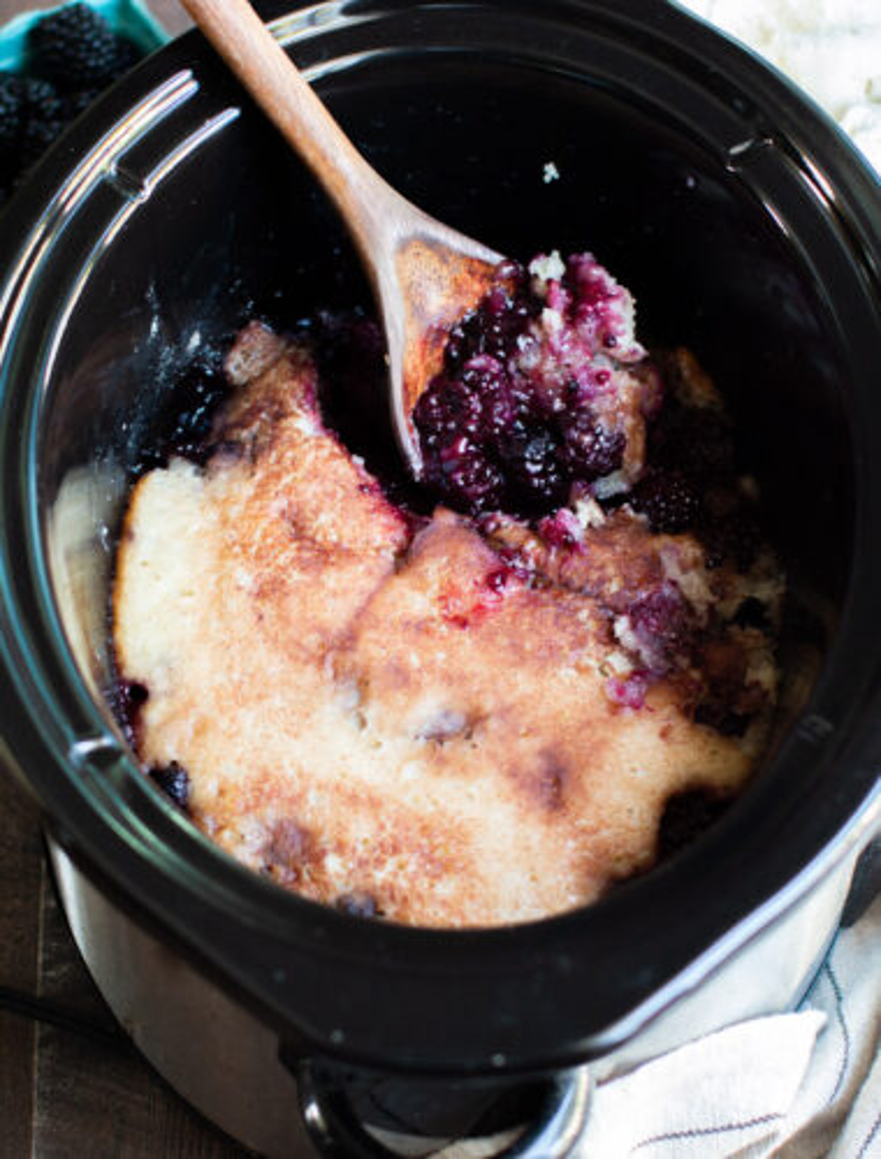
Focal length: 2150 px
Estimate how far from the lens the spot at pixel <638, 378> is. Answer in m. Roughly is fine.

0.69 meters

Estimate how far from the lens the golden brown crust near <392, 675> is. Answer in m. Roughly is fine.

0.63 meters

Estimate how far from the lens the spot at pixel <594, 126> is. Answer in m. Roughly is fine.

0.67 meters

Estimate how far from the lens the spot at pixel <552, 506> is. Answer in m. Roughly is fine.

0.68 meters

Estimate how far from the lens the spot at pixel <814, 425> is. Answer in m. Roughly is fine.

0.64 meters

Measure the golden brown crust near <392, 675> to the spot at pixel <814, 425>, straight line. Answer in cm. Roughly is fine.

15 centimeters

